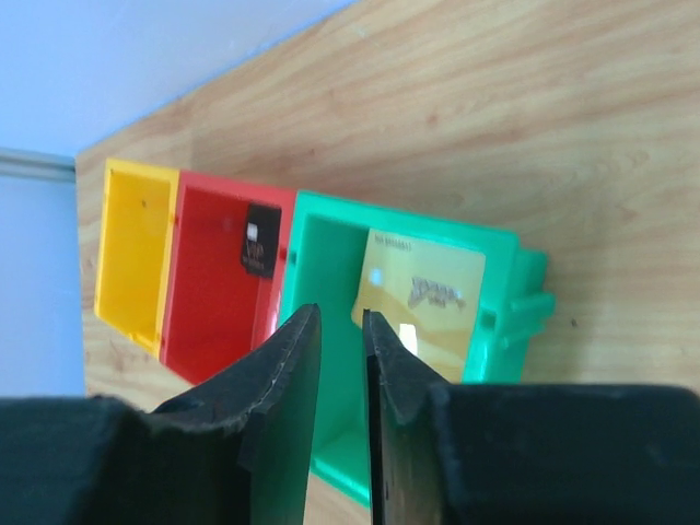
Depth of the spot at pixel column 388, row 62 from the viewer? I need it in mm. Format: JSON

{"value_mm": 307}

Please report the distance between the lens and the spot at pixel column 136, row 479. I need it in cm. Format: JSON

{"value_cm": 4.1}

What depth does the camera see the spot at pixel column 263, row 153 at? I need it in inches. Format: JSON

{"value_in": 15.3}

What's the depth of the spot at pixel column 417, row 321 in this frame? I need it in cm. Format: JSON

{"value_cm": 25.6}

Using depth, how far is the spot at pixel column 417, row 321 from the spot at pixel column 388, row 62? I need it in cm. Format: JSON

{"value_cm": 17.1}

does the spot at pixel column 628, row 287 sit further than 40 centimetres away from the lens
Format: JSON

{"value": false}

